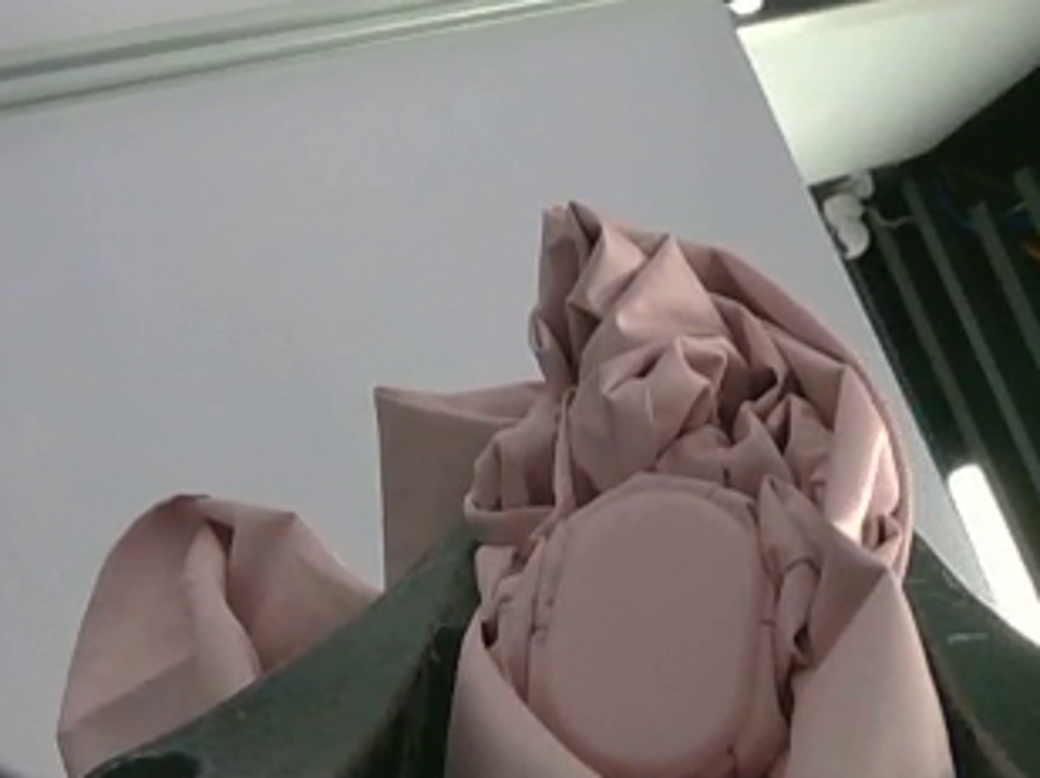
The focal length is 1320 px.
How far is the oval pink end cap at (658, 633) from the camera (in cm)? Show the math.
Real size ≈ 1.7 cm
Edge pixels: (538, 619), (759, 645)
Size in the image = √((759 − 538)² + (645 − 619)²) = 223 px
Distance from the camera = focal length × real size ÷ size in the image = 1320 × 1.7 ÷ 223 = 10.1 cm
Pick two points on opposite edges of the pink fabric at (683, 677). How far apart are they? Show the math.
Real size ≈ 3.4 cm
Edge pixels: (456, 704), (921, 650)
Size in the image = √((921 − 456)² + (704 − 650)²) = 468 px
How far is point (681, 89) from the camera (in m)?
1.019
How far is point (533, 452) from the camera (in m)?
0.126
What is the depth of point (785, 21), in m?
1.545
